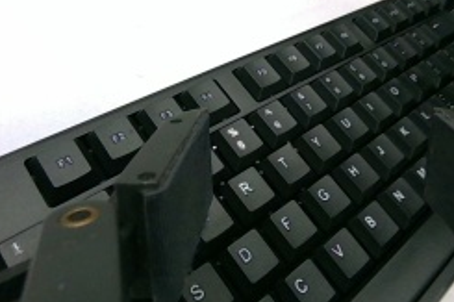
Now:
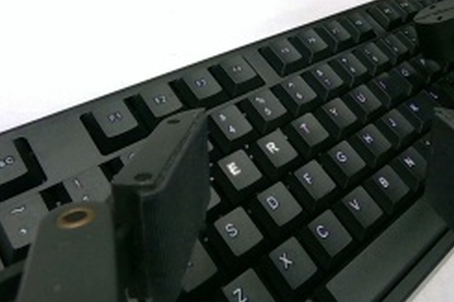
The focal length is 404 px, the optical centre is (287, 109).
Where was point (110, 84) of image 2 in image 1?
[66, 114]
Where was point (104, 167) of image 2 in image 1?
hidden
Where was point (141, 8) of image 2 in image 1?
[105, 23]
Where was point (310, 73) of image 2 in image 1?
[290, 96]
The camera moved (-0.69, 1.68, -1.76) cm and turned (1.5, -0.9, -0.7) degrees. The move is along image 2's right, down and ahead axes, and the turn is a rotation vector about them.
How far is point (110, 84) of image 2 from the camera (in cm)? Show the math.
Match in image 1: (66, 114)
Lens distortion: small
With the camera's turn undone = (66, 114) rotated by (-1.5, 0.9, 0.7) degrees = (74, 122)
Parallax in y = 122 - 84 = 38 px
Pixels from centre = 122 - 109 = 13 px
Depth = (focal length * move down - pixels from centre * move ahead) / parallax = (404 * 1.68 - 13 * (-1.76)) / 38 = (678.72 - (-22.88)) / 38 = 701.6 / 38 = 18.5 cm
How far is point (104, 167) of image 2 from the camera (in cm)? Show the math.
Match in image 1: hidden, so can't triangulate
Depth ~ 14.0 cm
